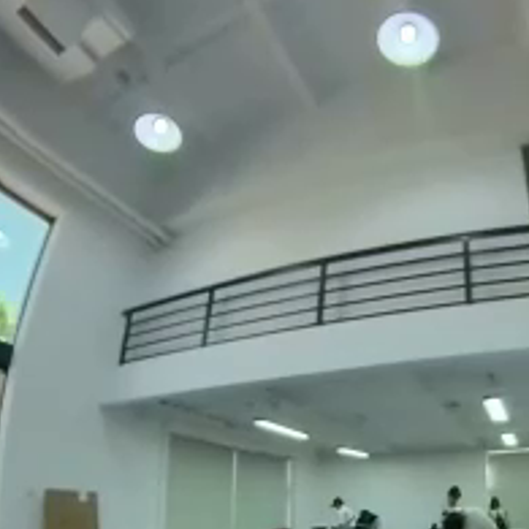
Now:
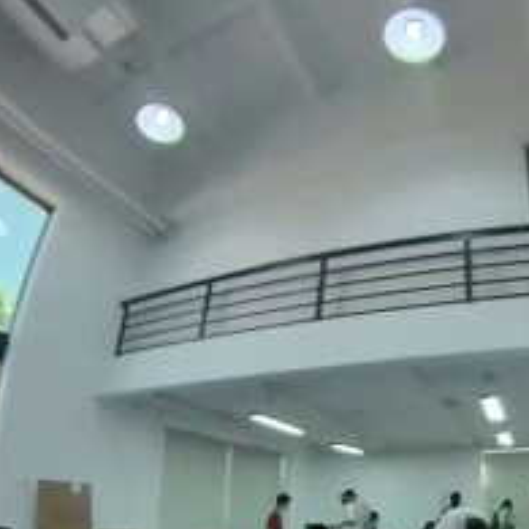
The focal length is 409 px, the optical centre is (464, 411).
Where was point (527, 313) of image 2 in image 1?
[527, 313]
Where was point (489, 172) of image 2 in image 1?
[486, 173]
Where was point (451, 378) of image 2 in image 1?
[453, 380]
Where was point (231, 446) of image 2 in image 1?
[237, 451]
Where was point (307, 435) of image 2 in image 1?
[312, 439]
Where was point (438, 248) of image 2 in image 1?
[437, 250]
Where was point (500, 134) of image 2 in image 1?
[496, 135]
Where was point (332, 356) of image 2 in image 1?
[334, 361]
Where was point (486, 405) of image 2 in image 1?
[490, 406]
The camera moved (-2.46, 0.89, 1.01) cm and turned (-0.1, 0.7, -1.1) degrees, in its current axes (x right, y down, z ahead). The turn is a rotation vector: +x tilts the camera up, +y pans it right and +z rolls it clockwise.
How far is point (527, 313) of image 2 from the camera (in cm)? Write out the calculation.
Same point in image 1: (527, 313)
Lens distortion: small
With the camera's turn undone = (527, 313) rotated by (0.1, -0.7, 1.1) degrees = (524, 314)
Shift in x = 524 - 527 = -3 px, too small to triangulate
Depth by eye ≈ 334.9 cm
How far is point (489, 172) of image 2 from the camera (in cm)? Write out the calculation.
Same point in image 1: (486, 173)
Lens distortion: too large to triangulate
Depth by eye ≈ 383.5 cm
